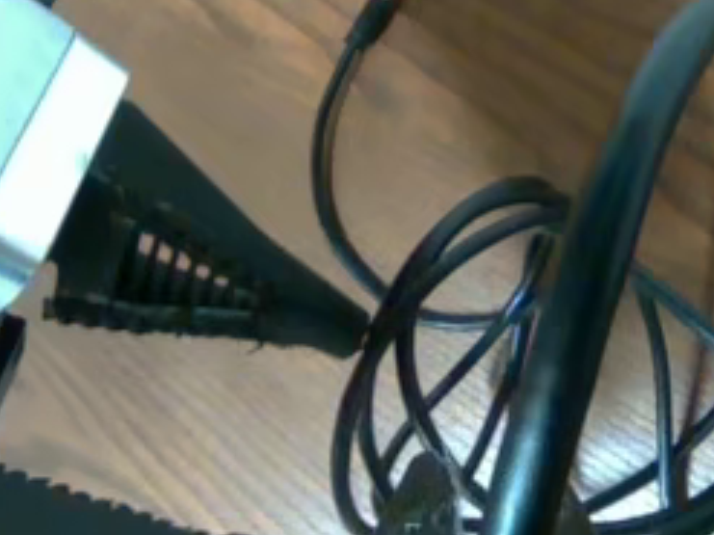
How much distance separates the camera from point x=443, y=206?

about 0.335 m

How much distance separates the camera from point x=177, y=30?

about 0.419 m

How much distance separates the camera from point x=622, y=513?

about 0.289 m

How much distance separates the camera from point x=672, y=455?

about 0.279 m

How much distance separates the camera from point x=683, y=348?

about 0.283 m

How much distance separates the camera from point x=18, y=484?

about 0.166 m

